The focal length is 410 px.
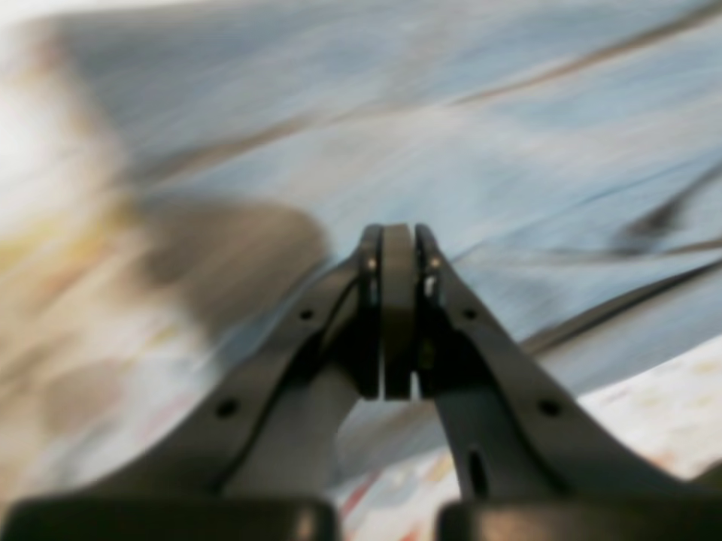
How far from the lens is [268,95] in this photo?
0.511 ft

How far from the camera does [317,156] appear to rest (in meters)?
0.162

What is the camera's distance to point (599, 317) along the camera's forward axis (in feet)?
0.657

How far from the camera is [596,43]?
0.185m

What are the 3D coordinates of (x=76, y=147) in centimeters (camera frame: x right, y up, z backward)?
(-9.4, 4.1, -14.3)

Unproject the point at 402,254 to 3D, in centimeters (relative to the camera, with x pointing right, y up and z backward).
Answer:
(1.1, 0.4, -10.8)

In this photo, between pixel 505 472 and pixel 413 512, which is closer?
pixel 505 472

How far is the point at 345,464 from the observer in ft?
0.574

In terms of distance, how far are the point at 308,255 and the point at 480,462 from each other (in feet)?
0.356

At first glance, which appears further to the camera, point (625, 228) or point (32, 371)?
point (625, 228)

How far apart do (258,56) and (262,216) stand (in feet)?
0.190

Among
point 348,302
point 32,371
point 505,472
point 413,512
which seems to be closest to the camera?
point 505,472

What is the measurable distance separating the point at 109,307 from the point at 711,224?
288mm

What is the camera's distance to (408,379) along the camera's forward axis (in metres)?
0.100

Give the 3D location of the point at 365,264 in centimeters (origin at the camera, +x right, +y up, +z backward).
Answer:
(0.1, 0.2, -10.5)

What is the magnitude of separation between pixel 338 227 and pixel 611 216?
13.8cm

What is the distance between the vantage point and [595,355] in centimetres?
20.3

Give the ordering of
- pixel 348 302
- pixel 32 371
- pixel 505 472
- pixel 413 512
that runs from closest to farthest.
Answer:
pixel 505 472 → pixel 348 302 → pixel 32 371 → pixel 413 512

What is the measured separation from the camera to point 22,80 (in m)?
0.137

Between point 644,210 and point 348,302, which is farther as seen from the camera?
point 644,210

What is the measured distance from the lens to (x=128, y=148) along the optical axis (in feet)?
0.481

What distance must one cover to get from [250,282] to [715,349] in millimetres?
257

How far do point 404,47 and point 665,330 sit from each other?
198 mm
